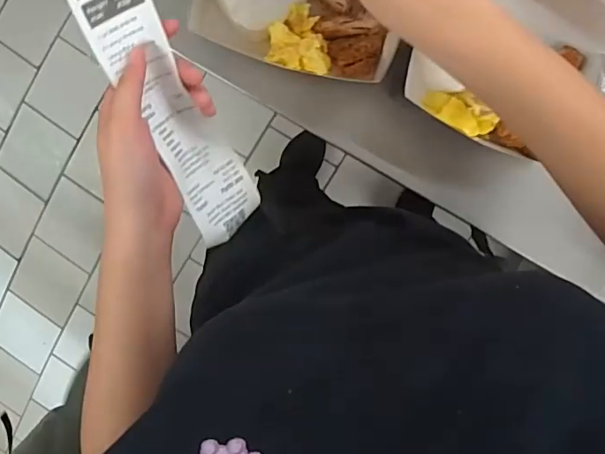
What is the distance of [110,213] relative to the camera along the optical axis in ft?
1.105

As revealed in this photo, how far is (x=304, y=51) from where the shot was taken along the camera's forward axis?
0.455 metres

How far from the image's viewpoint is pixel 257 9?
0.442 metres

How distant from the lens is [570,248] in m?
0.553

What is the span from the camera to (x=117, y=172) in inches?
12.88

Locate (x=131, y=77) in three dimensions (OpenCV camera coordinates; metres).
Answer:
(-0.112, -0.094, 0.330)

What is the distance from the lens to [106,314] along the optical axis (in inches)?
13.75

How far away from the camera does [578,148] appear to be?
289mm

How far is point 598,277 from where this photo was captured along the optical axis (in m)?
0.547

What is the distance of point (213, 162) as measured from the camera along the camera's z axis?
15.38 inches
